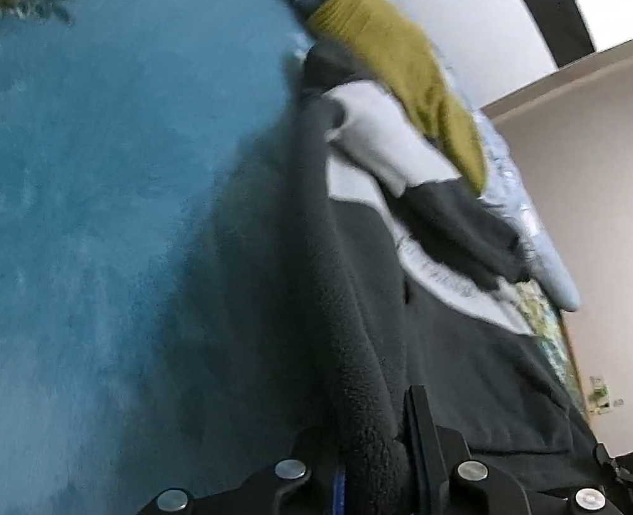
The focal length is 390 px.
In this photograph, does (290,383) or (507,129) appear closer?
(290,383)

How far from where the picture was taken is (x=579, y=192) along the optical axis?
2.434 m

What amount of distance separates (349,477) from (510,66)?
2.258 meters

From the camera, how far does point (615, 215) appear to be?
213.8 cm

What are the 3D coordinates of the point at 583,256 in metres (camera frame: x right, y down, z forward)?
(1.833, -0.042, 2.218)

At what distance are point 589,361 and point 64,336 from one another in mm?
2580

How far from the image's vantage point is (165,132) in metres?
0.208

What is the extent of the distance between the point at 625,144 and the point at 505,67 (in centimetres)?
148.1

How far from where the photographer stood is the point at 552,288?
1.020 metres

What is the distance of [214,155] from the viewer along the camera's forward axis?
232mm

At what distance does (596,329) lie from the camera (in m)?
1.951

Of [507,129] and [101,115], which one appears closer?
[101,115]

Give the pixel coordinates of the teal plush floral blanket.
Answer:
(55, 229)

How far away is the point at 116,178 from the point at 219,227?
65 millimetres

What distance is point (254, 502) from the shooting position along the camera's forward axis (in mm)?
64

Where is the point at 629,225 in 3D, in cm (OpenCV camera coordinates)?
(213.1, -28.2, 202.4)

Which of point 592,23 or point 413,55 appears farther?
point 592,23

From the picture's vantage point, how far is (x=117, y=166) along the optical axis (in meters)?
0.174
